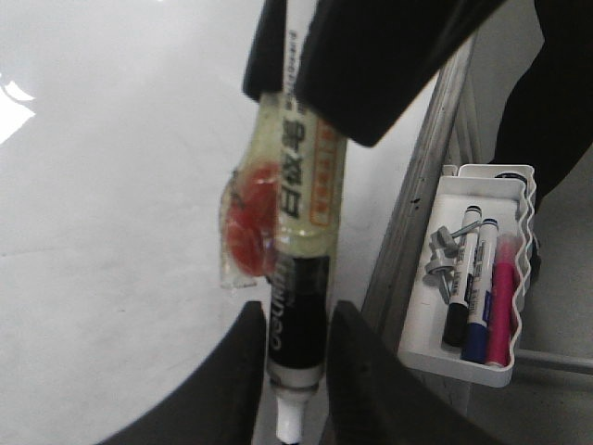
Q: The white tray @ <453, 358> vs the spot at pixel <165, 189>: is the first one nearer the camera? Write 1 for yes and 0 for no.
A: 0
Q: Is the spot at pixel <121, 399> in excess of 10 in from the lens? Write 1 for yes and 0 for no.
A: 0
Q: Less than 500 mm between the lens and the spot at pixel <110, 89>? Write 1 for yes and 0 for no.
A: 1
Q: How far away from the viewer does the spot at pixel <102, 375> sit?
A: 15 cm
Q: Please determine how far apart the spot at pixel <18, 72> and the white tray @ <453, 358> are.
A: 34 cm
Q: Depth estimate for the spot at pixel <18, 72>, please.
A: 19 cm
